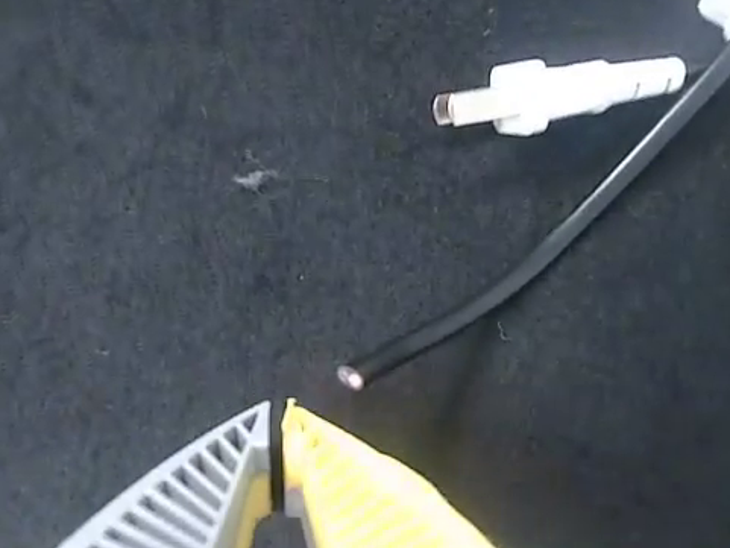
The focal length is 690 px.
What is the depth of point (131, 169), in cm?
16.6
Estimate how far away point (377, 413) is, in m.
0.15
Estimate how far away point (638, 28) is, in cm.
16.5
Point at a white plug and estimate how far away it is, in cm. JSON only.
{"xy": [528, 94], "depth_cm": 14.6}
